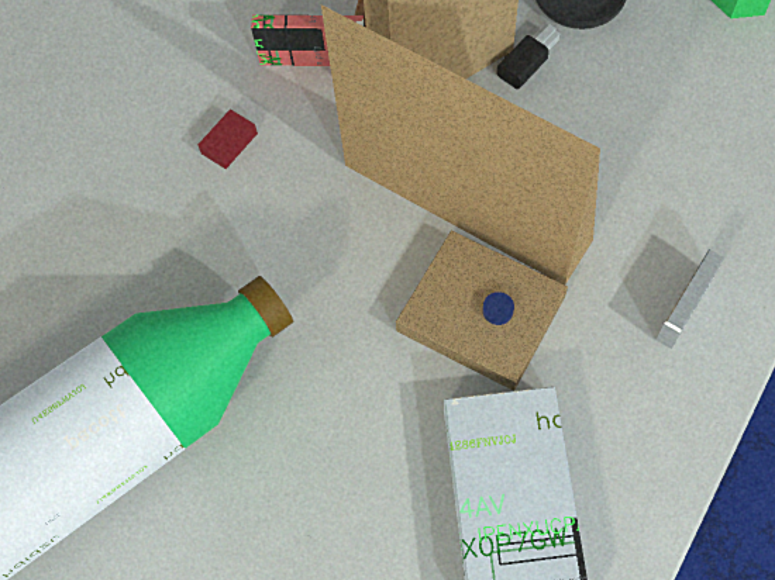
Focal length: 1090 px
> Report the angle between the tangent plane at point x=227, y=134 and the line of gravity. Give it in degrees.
90
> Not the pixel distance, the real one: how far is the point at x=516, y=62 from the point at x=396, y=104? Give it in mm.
136
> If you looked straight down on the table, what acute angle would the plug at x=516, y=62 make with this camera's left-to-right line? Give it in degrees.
50
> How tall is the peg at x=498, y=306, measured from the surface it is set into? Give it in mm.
6
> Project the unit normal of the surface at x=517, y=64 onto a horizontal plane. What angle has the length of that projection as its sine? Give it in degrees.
1
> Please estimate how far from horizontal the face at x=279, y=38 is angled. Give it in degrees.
90
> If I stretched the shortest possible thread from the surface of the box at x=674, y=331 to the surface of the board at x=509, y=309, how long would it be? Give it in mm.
55
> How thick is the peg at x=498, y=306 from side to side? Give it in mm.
17
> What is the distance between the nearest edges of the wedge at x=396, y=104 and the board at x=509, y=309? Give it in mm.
6
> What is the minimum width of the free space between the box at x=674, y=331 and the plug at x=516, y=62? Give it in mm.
154
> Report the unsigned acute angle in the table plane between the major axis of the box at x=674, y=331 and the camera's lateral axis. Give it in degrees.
56
